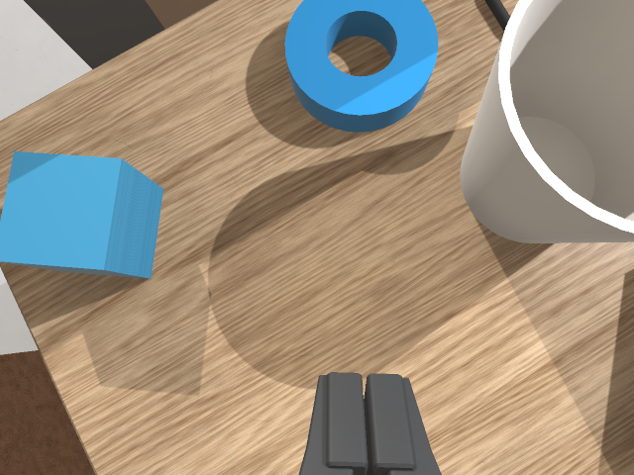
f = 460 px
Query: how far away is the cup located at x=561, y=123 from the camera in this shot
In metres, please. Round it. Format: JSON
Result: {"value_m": 0.21}
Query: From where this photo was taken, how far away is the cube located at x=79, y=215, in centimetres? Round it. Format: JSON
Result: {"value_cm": 17}
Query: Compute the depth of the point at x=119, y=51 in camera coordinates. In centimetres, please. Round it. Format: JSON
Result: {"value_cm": 71}
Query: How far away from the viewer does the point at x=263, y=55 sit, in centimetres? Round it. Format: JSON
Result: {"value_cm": 22}
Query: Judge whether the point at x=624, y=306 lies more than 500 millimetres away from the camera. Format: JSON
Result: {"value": false}
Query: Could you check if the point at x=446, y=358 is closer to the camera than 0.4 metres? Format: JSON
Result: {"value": true}
